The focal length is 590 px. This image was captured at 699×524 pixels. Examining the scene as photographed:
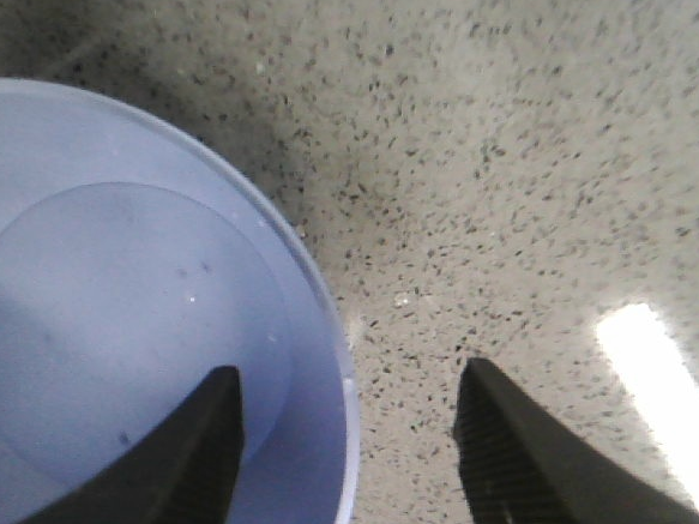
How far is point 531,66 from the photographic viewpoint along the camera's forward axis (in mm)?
191

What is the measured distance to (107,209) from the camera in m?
0.195

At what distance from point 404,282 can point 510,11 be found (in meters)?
0.095

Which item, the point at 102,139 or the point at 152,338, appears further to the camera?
the point at 152,338

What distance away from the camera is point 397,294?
0.204 meters

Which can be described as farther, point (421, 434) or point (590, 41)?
point (421, 434)

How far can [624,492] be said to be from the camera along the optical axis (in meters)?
0.072

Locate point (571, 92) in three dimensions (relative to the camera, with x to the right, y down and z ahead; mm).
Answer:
(73, -56, 192)

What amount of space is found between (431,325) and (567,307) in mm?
47

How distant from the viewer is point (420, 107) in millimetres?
194

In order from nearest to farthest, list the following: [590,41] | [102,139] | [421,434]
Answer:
[102,139]
[590,41]
[421,434]

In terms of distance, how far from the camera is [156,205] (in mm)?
195

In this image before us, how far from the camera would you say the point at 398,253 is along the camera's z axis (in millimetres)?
202

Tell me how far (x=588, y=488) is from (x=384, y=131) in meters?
0.144

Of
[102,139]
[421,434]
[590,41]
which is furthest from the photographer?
[421,434]

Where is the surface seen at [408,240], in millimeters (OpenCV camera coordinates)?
(20, -7, 201)

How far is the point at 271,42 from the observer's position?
0.633 ft

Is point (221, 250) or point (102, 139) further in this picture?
point (221, 250)

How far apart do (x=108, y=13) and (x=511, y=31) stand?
0.131 meters

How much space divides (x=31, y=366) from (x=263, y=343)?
0.079 meters

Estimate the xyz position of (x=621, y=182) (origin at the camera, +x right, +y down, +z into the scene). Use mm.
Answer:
(91, -26, 196)

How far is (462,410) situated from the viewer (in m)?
0.113
